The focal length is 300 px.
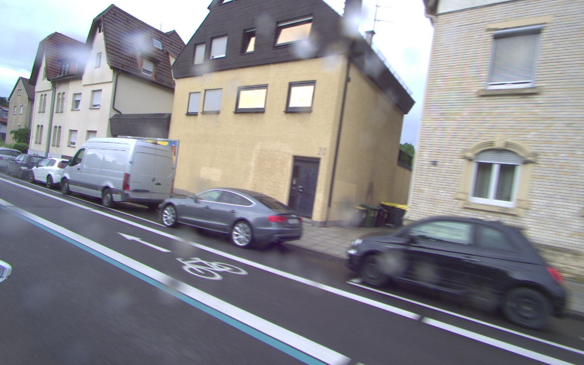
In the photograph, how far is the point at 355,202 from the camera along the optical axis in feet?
47.9

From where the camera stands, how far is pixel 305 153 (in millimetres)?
12504

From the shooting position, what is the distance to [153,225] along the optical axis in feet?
29.3

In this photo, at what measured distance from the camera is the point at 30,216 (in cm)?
751

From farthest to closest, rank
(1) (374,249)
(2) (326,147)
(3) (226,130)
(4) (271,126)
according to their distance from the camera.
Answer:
(3) (226,130) → (4) (271,126) → (2) (326,147) → (1) (374,249)

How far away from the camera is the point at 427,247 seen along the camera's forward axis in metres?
5.22

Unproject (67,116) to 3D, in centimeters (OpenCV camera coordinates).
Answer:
(-2122, -674, 2817)

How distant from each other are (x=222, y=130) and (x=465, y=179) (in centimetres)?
1129

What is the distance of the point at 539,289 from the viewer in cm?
459

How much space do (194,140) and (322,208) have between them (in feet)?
30.4

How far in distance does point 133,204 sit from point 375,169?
458 inches

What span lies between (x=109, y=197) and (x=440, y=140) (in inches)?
460

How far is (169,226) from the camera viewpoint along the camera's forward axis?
350 inches

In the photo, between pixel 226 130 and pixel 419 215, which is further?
pixel 226 130

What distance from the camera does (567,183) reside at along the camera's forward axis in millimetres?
7900

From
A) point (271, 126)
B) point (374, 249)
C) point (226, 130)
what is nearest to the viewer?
point (374, 249)

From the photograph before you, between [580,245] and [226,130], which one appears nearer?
[580,245]

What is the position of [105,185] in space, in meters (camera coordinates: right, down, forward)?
(-6.87, -0.17, 10.98)

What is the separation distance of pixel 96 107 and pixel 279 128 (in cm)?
1940

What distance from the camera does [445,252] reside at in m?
5.08

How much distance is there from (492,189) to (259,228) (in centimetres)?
709

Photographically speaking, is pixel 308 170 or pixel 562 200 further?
pixel 308 170

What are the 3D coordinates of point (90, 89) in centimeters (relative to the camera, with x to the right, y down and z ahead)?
(-1679, -805, 2483)
